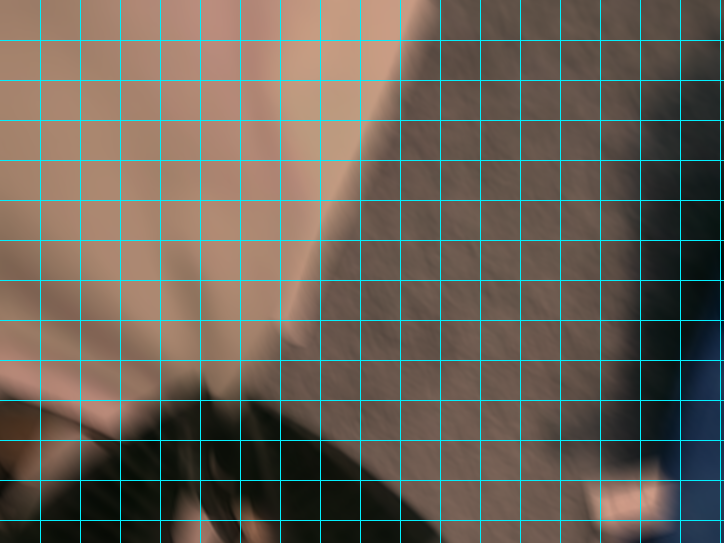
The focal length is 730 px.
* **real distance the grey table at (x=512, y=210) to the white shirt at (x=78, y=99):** 9.6 centimeters
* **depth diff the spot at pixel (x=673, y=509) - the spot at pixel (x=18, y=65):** 4.5 centimeters
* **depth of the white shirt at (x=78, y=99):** 14.0 centimeters
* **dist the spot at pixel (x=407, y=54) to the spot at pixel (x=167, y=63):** 4.9 centimeters
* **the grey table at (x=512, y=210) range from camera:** 16.9 centimeters
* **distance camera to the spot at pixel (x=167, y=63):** 13.9 centimeters
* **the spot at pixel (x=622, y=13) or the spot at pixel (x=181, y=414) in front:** the spot at pixel (x=181, y=414)
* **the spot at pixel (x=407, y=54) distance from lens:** 15.3 centimeters
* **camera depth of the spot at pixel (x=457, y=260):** 17.2 centimeters
